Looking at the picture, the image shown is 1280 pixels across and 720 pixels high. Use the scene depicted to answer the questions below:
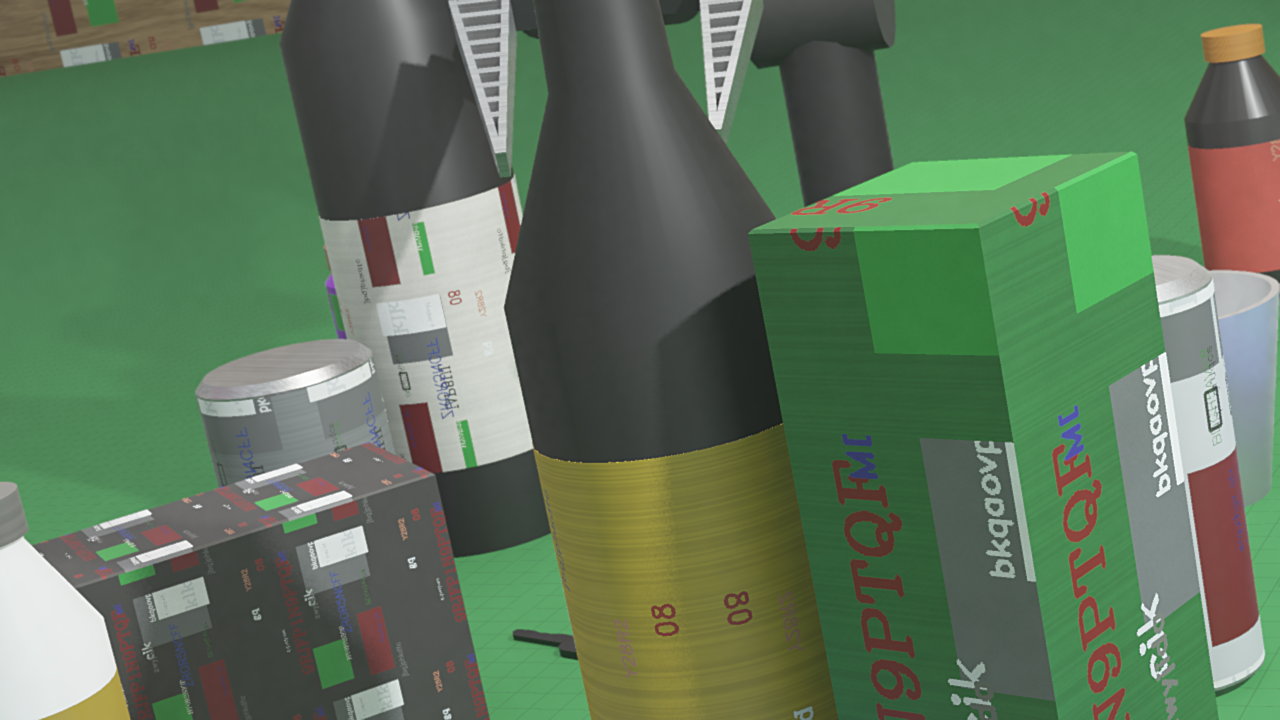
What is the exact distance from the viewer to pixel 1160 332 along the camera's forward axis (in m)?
0.531

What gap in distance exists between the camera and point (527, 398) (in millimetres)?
576

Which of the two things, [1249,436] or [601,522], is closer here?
[601,522]

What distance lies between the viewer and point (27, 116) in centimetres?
384.9

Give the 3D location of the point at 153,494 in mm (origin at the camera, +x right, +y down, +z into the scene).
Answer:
(-259, 72, 1225)

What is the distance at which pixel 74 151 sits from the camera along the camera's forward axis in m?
3.114

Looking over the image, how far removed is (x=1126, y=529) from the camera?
522mm

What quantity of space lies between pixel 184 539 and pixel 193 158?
205.5 centimetres

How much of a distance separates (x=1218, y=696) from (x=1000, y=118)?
1.205 m

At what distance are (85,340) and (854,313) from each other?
128.8cm

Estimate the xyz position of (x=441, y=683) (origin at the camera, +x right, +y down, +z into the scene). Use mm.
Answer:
(-68, 110, 785)

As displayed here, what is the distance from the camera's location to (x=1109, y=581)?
517mm

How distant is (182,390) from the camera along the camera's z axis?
1.469 metres

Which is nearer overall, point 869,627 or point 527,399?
point 869,627

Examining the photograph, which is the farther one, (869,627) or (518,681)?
(518,681)

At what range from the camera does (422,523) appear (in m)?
0.774

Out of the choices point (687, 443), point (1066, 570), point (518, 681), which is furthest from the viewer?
point (518, 681)

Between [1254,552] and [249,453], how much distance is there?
39.1cm

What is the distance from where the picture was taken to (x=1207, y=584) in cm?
70.6

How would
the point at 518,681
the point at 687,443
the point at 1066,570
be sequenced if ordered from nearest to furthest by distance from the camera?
1. the point at 1066,570
2. the point at 687,443
3. the point at 518,681

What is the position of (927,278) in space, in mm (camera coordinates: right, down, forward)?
(61, -17, 490)

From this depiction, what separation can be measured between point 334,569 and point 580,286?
0.245m

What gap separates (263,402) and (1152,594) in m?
0.469
